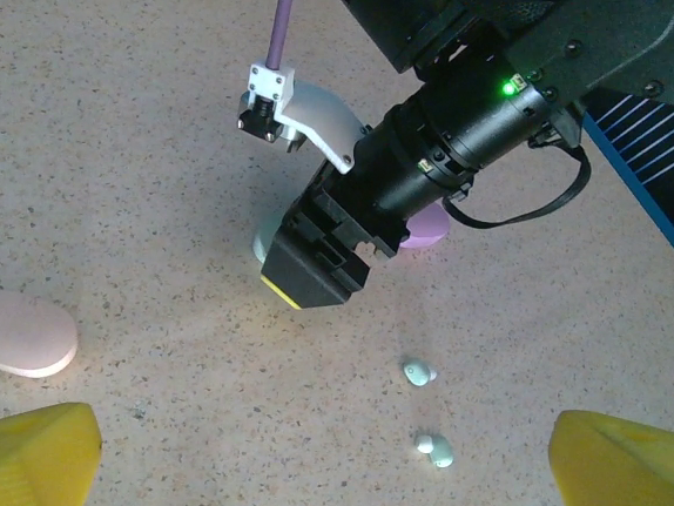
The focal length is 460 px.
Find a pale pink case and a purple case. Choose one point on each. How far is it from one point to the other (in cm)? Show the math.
Pale pink case: pixel (18, 334), depth ≈ 24.5 cm
Purple case: pixel (428, 228), depth ≈ 39.3 cm
Offset across the image ≈ 26.6 cm
Depth offset = 39.3 − 24.5 = 14.8 cm
Total distance = √(offset across the image² + depth offset²) = √(26.6² + 14.8²) = 30.4 cm
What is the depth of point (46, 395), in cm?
25.8
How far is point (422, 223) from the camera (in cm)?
39.3
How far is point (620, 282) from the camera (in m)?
0.499
